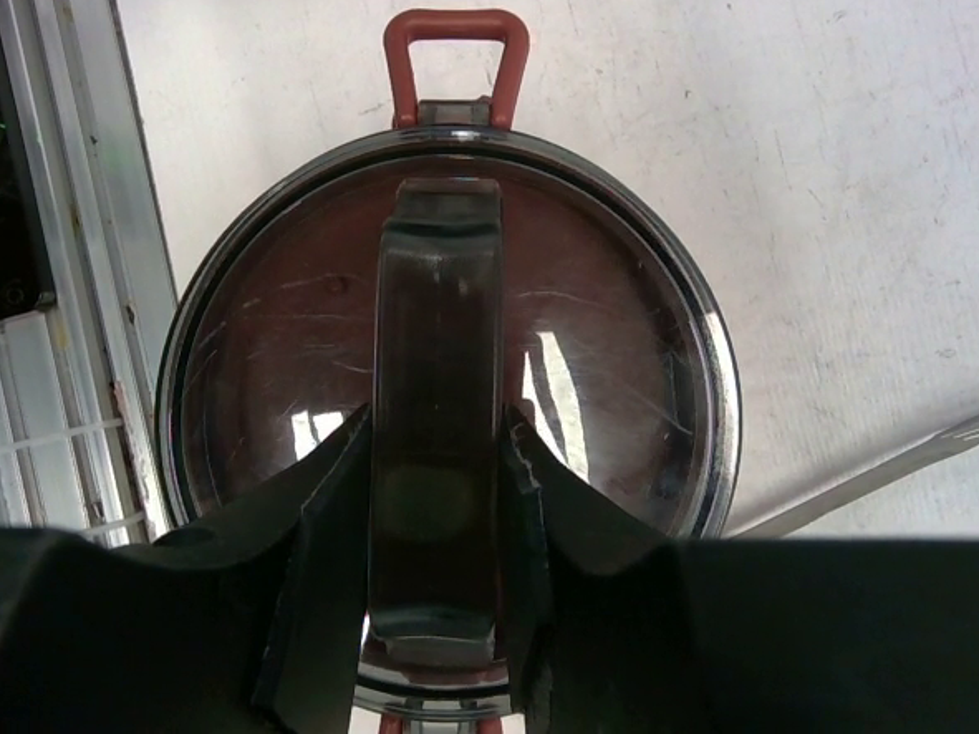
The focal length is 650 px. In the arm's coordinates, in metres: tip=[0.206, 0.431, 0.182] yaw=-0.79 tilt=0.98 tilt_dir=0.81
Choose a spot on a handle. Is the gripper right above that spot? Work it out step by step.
Handle: pixel (413, 25)
Going straight down, the gripper lands at: (440, 418)
Error right in the image: about -0.009 m
Error up in the image: about 0.102 m
Image right, in the arm's axes = (cos(yaw), sin(yaw)) = (cos(-0.79), sin(-0.79)) = (0.704, -0.710)
Image up, in the arm's axes = (-sin(yaw), cos(yaw)) = (0.710, 0.704)
Move = error right * image right + error up * image up = -0.009 * (0.704, -0.710) + 0.102 * (0.710, 0.704) = (0.066, 0.078) m
Goal = tip + move = (0.206, 0.431) + (0.066, 0.078) = (0.272, 0.509) m
Length of the move = sqrt(0.066^2 + 0.078^2) = 0.102 m
Lined up (within 0.02 m)? 0.102 >= 0.02, so no
